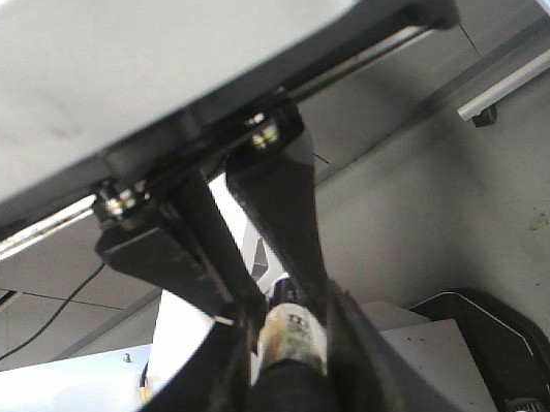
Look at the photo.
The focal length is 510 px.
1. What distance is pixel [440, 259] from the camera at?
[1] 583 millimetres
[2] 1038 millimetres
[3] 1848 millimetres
[2] 1038 millimetres
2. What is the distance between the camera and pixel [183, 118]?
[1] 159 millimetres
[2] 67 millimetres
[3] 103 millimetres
[3] 103 millimetres
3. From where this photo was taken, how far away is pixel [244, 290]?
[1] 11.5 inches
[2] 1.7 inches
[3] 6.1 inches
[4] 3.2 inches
[3] 6.1 inches
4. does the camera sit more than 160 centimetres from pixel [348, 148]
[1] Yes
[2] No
[2] No
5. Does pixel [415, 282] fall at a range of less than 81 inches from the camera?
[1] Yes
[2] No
[1] Yes
